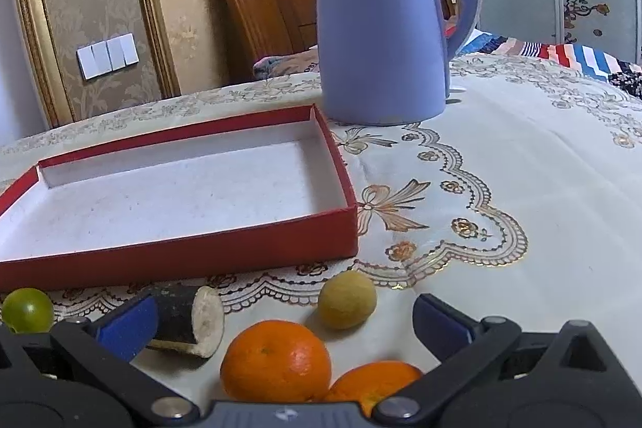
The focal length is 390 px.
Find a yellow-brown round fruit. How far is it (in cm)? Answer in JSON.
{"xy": [346, 299], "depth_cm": 17.1}
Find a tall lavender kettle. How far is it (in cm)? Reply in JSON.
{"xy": [378, 18], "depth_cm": 35.9}
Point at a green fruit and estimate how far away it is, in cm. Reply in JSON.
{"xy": [27, 309], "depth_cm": 18.2}
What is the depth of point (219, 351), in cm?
17.7
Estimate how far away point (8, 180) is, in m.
0.47
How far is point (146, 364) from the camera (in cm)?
17.4
